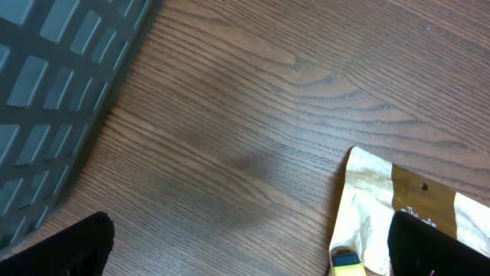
**Question:** fingertips—the beige pouch distance? Reply in plain English.
**Answer:** It's 0.183 meters.

